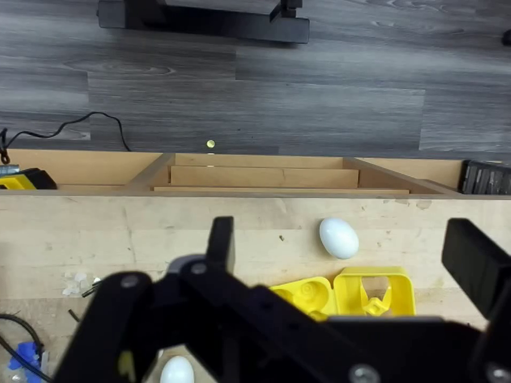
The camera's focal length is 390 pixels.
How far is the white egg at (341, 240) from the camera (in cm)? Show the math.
Actual size ≈ 6.0 cm
Opposite edges: (322, 221), (354, 253)
Size in the image = √((354 − 322)² + (253 − 221)²) = 45 px
Distance = focal length × actual size ÷ size in the image = 390 × 6.0 ÷ 45 = 52.0 cm
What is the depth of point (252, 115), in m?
1.559
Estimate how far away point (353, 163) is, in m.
1.421
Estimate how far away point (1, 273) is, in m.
0.503
